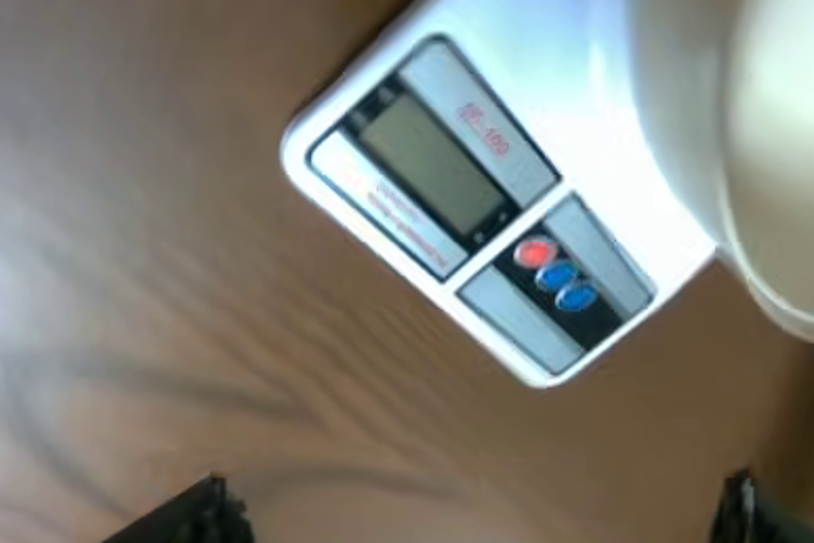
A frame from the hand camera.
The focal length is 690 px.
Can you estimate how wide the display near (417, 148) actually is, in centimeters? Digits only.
2.0
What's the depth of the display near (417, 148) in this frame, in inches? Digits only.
8.2
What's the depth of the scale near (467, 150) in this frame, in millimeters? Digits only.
214
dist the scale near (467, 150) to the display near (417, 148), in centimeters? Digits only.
1.6
